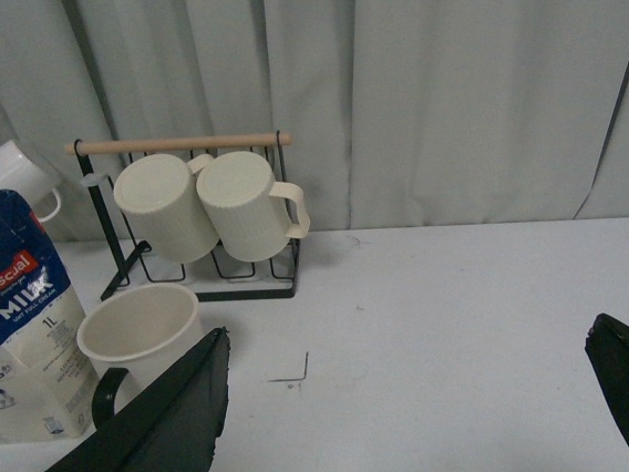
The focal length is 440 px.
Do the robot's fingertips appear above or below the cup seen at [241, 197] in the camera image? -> Below
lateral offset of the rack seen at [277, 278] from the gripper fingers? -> Left 102 mm
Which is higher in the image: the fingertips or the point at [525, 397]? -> The fingertips
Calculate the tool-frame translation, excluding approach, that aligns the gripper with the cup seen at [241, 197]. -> Left 115 mm; down 111 mm
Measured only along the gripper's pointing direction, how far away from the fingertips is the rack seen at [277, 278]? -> About 355 mm
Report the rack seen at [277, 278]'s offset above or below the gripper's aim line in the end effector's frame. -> Down 245 mm
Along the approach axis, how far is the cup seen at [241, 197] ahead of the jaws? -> About 299 mm
